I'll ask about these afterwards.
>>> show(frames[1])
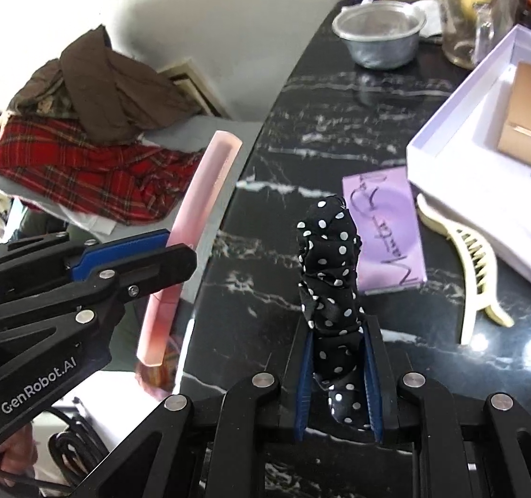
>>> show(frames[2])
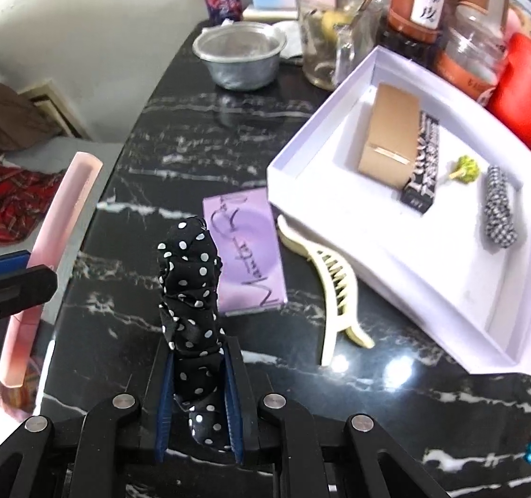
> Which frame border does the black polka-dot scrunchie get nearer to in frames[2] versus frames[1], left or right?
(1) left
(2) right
1
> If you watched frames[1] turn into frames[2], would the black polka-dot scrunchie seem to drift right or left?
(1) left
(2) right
1
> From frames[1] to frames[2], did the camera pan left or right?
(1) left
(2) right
2
